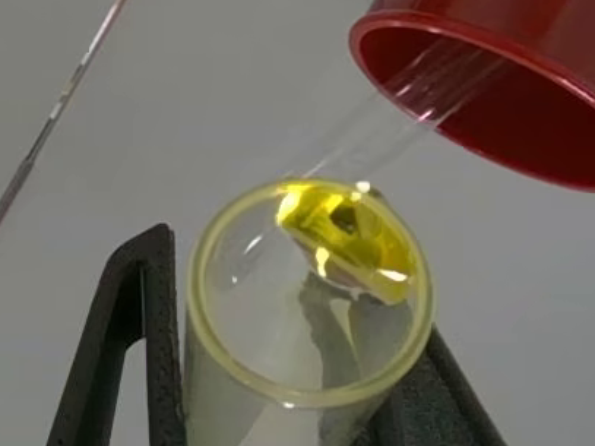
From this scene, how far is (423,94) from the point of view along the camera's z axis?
0.284m

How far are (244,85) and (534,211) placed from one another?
173mm

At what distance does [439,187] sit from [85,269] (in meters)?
0.184

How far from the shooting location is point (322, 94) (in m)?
0.463

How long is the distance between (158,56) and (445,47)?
18.4 cm

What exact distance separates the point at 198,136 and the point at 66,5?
0.273ft

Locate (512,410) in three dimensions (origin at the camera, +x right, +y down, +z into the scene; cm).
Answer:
(11.5, 10.2, 52.5)

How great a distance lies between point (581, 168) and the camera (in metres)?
0.273

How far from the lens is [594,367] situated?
1.784 ft

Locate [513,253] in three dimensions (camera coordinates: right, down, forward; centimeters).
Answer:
(11.1, 1.7, 51.4)

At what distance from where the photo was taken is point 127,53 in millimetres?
424

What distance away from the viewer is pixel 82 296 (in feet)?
1.403

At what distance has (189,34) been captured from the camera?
1.424ft

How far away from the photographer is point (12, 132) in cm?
40.8

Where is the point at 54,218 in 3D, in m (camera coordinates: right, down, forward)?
(-0.110, -0.002, 0.419)

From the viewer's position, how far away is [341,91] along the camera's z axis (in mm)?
466
